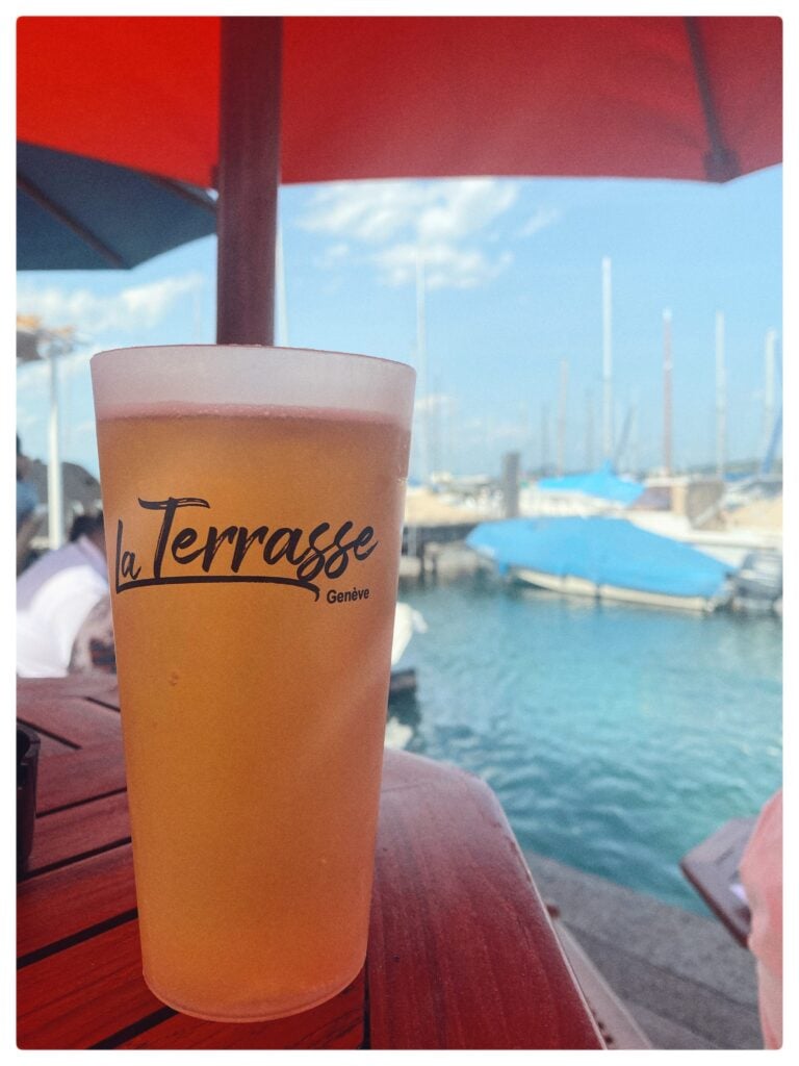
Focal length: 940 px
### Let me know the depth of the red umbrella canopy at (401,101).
217.4 centimeters

